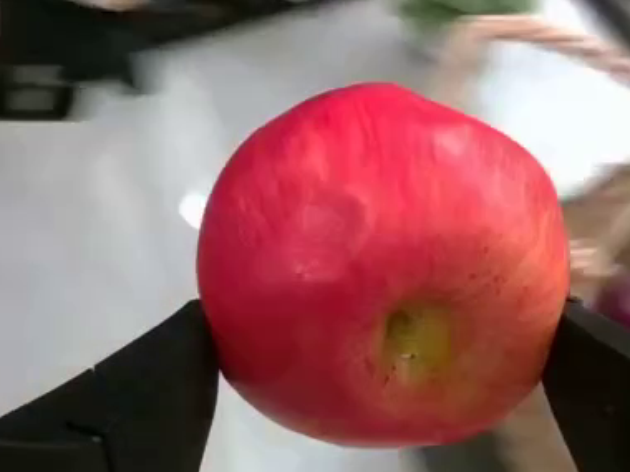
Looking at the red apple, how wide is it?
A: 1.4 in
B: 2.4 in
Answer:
B
